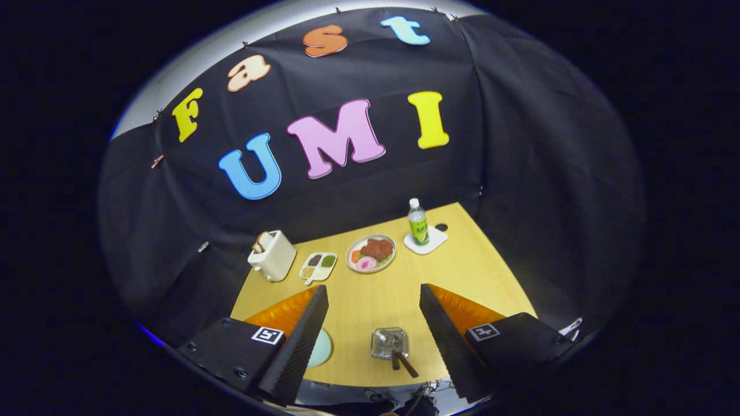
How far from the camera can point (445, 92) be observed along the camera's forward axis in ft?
2.10

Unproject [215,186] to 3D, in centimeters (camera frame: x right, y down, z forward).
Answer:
(-89.5, -19.0, 77.3)

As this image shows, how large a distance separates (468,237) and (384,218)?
18.03 inches

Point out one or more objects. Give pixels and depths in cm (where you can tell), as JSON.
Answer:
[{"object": "white toaster", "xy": [272, 255], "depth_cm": 72.4}, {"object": "wire cutlery holder", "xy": [389, 342]}, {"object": "green-labelled bottle", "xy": [417, 223], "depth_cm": 62.5}, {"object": "pale green plate", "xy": [321, 348], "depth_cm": 41.1}, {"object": "wooden table", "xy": [370, 300], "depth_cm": 55.9}, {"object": "small divided dish", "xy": [318, 267], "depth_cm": 75.0}]

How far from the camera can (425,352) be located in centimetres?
33.9

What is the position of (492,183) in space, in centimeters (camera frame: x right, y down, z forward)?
(66.0, -20.7, 89.8)

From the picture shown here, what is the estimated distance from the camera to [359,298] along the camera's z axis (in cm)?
57.5

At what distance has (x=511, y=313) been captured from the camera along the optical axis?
1.104 feet

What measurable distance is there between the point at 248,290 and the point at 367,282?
0.65m

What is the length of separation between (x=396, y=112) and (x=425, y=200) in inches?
20.78

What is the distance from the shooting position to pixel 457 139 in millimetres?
789

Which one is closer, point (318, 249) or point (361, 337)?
point (361, 337)

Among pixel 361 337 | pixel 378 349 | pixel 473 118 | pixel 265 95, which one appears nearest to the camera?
pixel 378 349

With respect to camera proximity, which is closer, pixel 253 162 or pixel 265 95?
pixel 265 95

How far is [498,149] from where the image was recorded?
0.75 metres

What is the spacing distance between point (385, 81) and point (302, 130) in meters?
0.43

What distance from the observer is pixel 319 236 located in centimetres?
102.4

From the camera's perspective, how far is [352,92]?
621 mm
